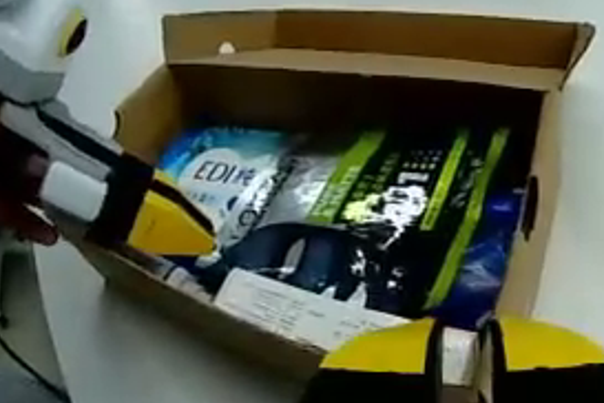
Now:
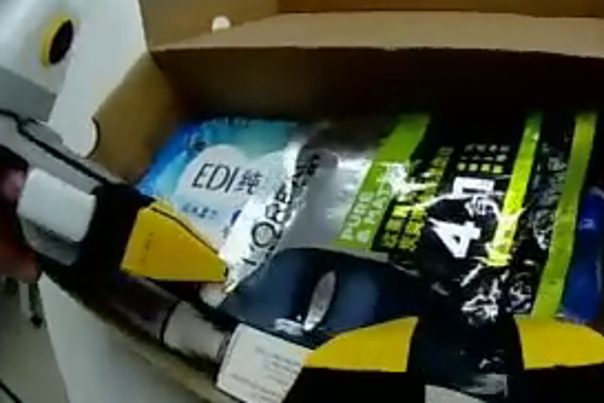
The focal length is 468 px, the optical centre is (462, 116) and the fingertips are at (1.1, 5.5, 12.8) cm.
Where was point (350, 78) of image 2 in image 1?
[330, 98]
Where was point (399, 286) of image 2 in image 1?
[352, 246]
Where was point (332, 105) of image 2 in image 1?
[314, 118]
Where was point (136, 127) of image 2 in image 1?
[146, 129]
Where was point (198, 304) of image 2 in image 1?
[192, 269]
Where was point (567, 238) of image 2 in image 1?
[475, 212]
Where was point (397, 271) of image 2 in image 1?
[352, 236]
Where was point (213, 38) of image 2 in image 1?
[221, 58]
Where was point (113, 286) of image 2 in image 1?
[119, 249]
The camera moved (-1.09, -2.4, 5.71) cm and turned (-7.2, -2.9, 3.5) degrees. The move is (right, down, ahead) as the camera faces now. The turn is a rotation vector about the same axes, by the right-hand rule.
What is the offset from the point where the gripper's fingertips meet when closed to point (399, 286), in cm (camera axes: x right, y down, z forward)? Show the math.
Same point in image 1: (352, 246)
Lens distortion: small
Corrected for the turn = (352, 246) rotated by (7.2, 2.9, -3.5) degrees = (385, 189)
Parallax in y = 189 - 286 = -97 px
Pixels from centre = 189 - 116 = 73 px
Depth = (focal length * move down - pixels from centre * move ahead) / parallax = (468 * (-2.4) - 73 * 5.71) / (-97) = (-1123.2 - 416.83) / (-97) = -1540.03 / (-97) = 15.9 cm
Right of the camera ~ -2.2 cm
Down from the camera ~ 6.1 cm
From the fingertips = (right, down, depth) - fingertips = (-2.2, 6.1, 15.9) - (1.1, 5.5, 12.8) = (-3.3, 0.6, 3.1) cm
Between the fingers? no
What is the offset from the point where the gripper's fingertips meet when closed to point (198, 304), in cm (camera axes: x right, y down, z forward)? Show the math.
Same point in image 1: (192, 269)
Lens distortion: noticeable, but triangulation still works here
Corrected for the turn = (192, 269) rotated by (7.2, 2.9, -3.5) degrees = (238, 217)
Parallax in y = 217 - 304 = -87 px
Pixels from centre = 217 - 116 = 101 px
Depth = (focal length * move down - pixels from centre * move ahead) / parallax = (468 * (-2.4) - 101 * 5.71) / (-87) = (-1123.2 - 576.71) / (-87) = -1699.91 / (-87) = 19.5 cm
Right of the camera ~ -13.3 cm
Down from the camera ~ 9.5 cm
From the fingertips = (right, down, depth) - fingertips = (-13.3, 9.5, 19.5) - (1.1, 5.5, 12.8) = (-14.4, 4.0, 6.7) cm
Between the fingers? no
